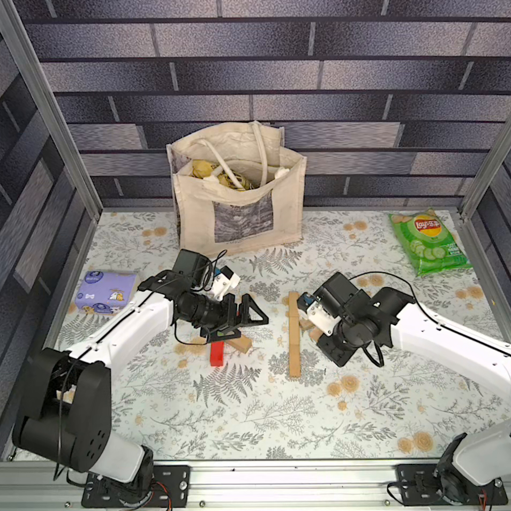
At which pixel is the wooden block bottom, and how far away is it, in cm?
(293, 330), 96.5 cm
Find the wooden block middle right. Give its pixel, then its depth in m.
(295, 351), 0.936 m
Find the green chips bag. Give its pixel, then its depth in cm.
(425, 238), 107.8 cm
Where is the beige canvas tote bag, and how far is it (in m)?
(235, 183), 0.958 m
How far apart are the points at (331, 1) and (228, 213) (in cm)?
51.0
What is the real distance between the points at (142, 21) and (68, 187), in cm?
51.9
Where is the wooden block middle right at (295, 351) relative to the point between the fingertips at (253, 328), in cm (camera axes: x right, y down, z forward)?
9.8, 7.7, 10.3
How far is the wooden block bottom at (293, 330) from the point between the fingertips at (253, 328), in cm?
16.7
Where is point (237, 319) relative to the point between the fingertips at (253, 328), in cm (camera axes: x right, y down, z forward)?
-2.9, -3.5, -8.8
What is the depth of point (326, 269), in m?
1.091
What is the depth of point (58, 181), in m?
1.068
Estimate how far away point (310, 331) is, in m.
0.970
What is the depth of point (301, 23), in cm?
86.1
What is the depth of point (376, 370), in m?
0.905
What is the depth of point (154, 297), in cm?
61.4
